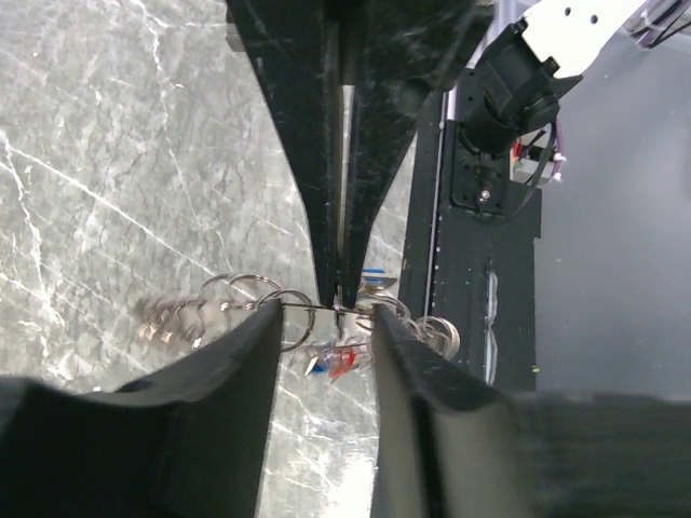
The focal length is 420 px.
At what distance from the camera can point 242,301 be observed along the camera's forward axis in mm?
406

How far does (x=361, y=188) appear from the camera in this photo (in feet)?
0.37

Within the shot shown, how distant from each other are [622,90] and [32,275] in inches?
29.48

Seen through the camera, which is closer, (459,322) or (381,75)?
(381,75)

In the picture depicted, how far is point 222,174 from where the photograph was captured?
0.45 m

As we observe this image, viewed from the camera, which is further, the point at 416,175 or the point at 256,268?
the point at 416,175

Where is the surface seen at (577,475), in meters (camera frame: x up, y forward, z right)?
(-0.015, 0.030, 0.017)

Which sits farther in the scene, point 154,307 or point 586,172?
point 586,172

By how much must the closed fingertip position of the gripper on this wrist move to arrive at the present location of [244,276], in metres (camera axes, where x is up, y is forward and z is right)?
(0.003, 0.261, -0.091)

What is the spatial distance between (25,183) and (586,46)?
20.74 inches

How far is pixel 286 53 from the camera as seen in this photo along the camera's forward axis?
0.09m

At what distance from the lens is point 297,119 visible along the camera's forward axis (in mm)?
98

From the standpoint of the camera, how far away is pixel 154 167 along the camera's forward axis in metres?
0.44

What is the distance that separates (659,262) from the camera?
50.3 centimetres

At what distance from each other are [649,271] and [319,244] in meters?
0.52

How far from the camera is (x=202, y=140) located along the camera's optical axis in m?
0.46

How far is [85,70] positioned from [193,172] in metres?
0.17

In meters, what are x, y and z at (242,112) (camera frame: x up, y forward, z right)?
(0.168, 0.475, -0.115)

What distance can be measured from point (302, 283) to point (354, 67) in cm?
34.3

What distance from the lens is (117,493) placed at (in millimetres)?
49

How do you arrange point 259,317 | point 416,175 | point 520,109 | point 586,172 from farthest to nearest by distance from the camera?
point 586,172, point 416,175, point 520,109, point 259,317

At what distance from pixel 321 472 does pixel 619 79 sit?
2.110 feet

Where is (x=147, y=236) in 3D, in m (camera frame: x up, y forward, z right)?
(0.024, 0.412, -0.193)

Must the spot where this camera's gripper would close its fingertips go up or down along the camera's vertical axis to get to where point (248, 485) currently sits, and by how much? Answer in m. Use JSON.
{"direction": "down", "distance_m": 0.035}

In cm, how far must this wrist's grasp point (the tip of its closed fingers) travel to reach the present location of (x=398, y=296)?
29.7

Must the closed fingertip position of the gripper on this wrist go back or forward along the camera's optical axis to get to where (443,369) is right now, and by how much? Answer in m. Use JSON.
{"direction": "back", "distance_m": 0.061}

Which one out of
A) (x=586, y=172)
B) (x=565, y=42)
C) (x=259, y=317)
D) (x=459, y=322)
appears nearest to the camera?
(x=259, y=317)
